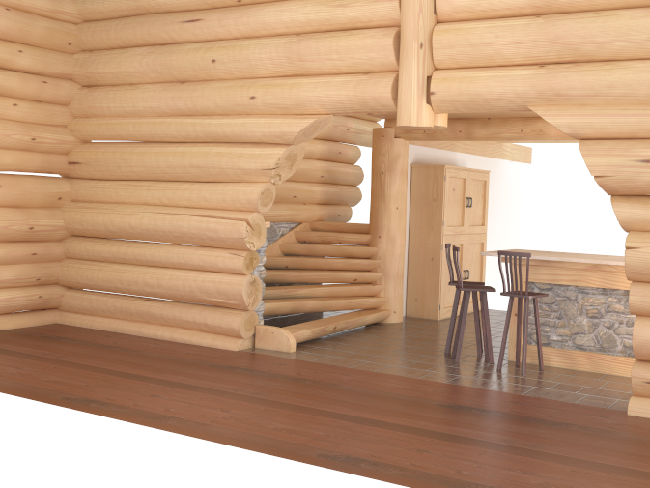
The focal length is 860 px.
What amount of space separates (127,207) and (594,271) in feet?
19.1

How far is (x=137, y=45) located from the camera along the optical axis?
1113 centimetres

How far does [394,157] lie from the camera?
12721 millimetres

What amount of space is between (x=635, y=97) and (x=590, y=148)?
596 mm

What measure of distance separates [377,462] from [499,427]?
1.48m

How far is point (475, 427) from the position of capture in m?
7.00

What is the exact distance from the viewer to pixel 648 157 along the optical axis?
294 inches

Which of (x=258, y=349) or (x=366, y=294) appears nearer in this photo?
(x=258, y=349)

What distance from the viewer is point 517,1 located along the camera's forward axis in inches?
324

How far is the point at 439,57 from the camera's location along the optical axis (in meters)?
8.65

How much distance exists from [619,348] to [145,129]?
629 cm

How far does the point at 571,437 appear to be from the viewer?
22.3 ft

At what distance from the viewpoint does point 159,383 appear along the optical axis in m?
8.27

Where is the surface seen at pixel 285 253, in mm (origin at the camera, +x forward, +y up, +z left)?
(12884, -143, 591)

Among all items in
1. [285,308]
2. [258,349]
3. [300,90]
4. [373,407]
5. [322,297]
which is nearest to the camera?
[373,407]

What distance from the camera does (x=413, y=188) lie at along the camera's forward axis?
44.1 ft

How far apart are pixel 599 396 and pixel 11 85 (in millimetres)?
7795

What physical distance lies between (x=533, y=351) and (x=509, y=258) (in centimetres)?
132

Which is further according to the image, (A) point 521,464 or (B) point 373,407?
(B) point 373,407

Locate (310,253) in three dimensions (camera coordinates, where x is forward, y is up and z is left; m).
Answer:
(12.86, -0.14, 0.21)

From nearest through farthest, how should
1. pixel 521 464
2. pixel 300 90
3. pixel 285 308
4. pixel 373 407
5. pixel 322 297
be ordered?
pixel 521 464 < pixel 373 407 < pixel 300 90 < pixel 285 308 < pixel 322 297

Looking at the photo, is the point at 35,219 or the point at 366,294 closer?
the point at 35,219

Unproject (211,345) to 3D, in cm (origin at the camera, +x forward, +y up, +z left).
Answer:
(1026, -120, 134)
